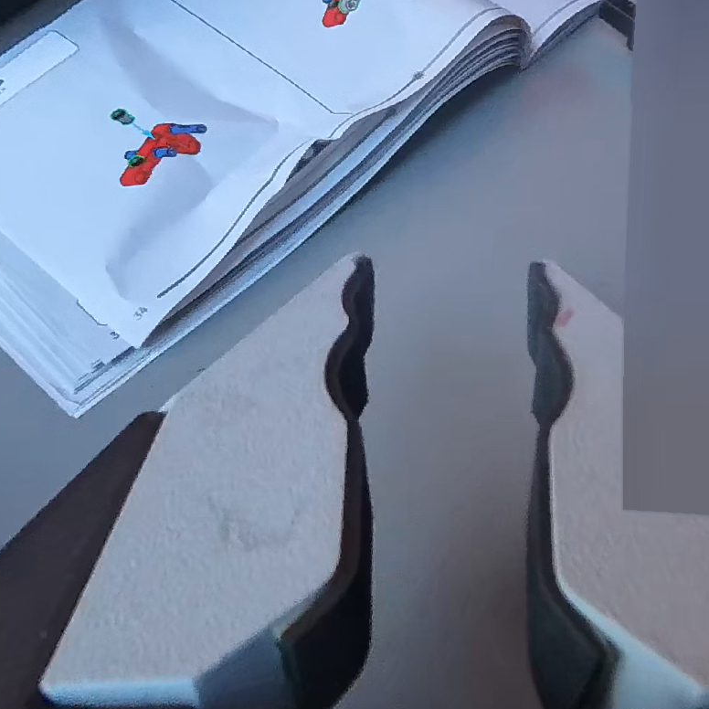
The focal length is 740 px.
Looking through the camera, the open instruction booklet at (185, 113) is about 24.2 centimeters away.
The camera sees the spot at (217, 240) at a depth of 21.6 centimeters.
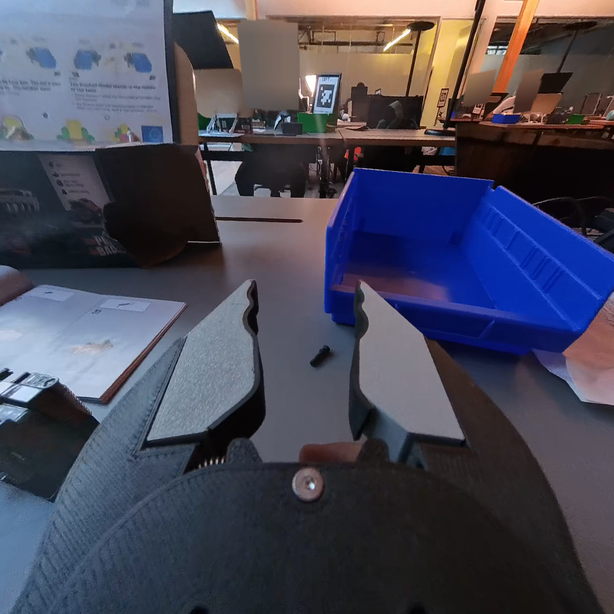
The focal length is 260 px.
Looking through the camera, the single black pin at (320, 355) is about 23.3 centimeters away.
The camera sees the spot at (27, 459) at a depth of 12.9 centimeters.
